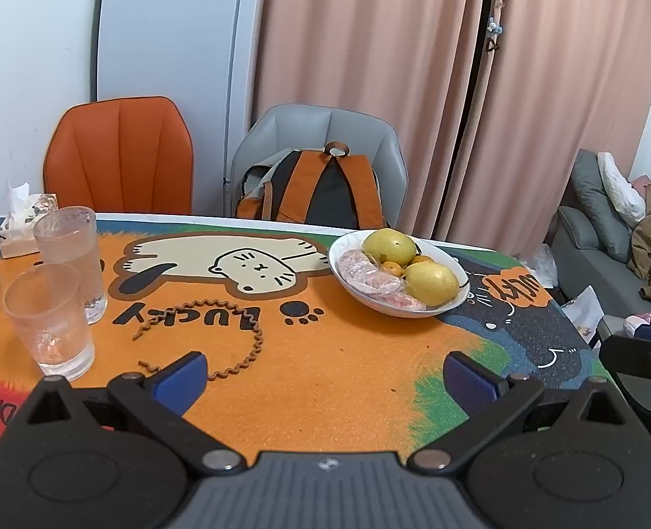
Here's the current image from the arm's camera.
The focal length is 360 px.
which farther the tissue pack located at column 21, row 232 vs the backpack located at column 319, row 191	backpack
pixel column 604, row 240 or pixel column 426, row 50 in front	pixel column 426, row 50
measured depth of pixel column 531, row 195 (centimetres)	182.5
